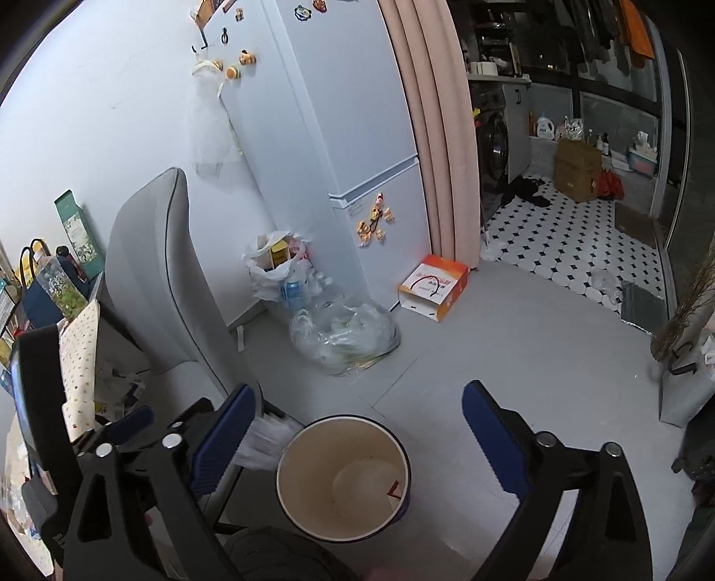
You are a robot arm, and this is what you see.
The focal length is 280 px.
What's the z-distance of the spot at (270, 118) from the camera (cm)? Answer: I'd estimate 69.6 cm.
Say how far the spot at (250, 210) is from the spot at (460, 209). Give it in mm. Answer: Close to 910 mm.
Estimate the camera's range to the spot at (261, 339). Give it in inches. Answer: Roughly 50.0 in from the viewpoint.
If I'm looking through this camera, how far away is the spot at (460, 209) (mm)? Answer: I'd say 995 mm.
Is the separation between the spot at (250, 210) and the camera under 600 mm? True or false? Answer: False
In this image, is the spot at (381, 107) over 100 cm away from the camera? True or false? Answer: False
